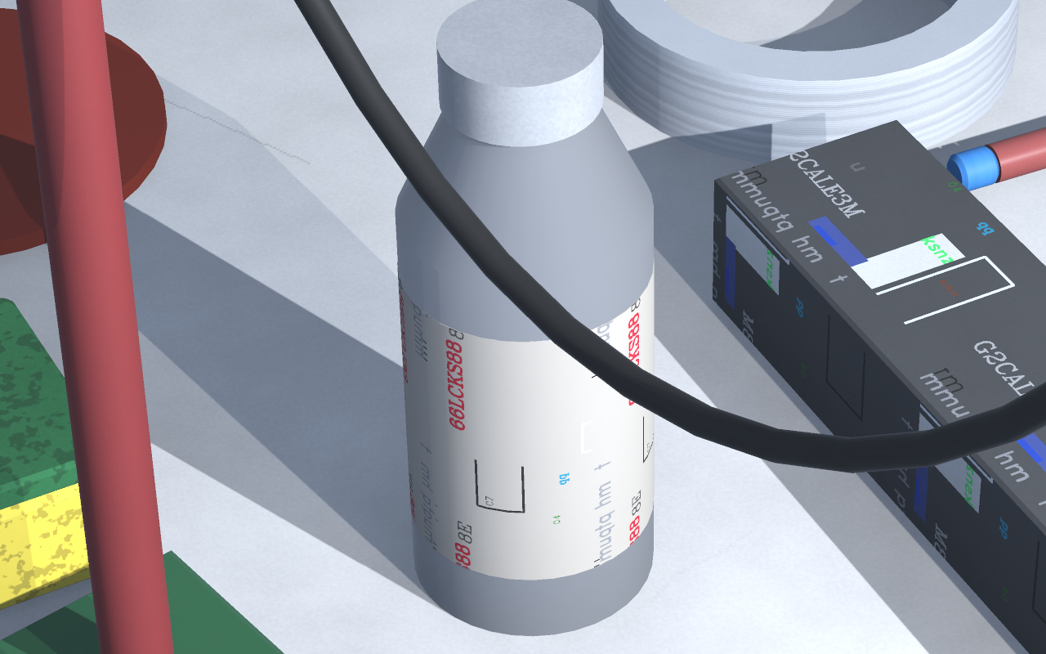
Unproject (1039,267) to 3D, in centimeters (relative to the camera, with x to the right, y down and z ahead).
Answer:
(10.6, -1.2, 75.9)

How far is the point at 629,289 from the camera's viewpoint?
0.69m

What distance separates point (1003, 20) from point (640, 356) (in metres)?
0.19

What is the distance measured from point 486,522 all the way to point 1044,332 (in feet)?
0.40

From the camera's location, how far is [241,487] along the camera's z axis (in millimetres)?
763

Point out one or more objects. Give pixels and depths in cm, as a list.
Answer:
- bottle [483,377]: 68.7 cm

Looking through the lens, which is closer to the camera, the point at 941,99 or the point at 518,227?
the point at 518,227

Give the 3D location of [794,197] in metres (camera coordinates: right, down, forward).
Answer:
(0.057, -0.027, 0.779)

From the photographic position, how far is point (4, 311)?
75.8cm

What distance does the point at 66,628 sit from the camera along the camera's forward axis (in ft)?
2.33

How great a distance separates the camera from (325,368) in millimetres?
792

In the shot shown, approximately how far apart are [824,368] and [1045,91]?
0.13m

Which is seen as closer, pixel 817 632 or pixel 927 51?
pixel 817 632

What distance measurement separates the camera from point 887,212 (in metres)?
0.78

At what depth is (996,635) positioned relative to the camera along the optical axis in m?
0.72

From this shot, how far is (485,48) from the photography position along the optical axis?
2.181 ft

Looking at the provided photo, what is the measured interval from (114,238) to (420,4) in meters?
0.28
